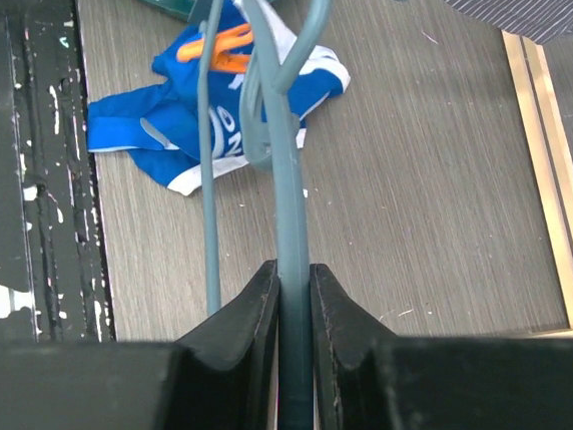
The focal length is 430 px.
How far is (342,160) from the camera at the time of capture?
0.45 m

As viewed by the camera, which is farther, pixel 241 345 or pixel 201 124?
pixel 201 124

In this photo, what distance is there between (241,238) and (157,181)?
0.309 ft

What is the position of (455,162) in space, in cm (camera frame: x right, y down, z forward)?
(18.3, -5.6, 46.1)

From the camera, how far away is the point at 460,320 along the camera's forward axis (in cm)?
42.3

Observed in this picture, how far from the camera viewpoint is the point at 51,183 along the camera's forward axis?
15.92 inches

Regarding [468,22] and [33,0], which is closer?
[33,0]

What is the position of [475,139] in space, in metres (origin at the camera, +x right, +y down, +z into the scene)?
(0.209, -0.083, 0.471)

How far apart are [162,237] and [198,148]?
90 millimetres

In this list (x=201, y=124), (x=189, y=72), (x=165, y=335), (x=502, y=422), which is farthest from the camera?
(x=165, y=335)

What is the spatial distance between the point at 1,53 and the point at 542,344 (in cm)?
51.6

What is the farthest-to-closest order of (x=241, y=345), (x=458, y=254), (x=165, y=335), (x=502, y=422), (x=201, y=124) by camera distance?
(x=458, y=254) → (x=165, y=335) → (x=201, y=124) → (x=241, y=345) → (x=502, y=422)

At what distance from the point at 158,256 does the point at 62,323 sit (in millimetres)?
97

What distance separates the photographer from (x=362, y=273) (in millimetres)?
422

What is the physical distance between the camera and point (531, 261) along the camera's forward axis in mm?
446

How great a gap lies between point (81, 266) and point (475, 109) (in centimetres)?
43.7

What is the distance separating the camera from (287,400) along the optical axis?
108mm

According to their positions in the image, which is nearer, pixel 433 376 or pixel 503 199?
pixel 433 376

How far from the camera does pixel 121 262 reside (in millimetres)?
397

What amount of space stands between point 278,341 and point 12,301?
35.3 cm

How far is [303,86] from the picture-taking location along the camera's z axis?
16.23 inches

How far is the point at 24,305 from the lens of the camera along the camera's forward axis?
37.7 cm

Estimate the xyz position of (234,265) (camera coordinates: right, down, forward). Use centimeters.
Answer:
(-4.8, 4.7, 40.9)
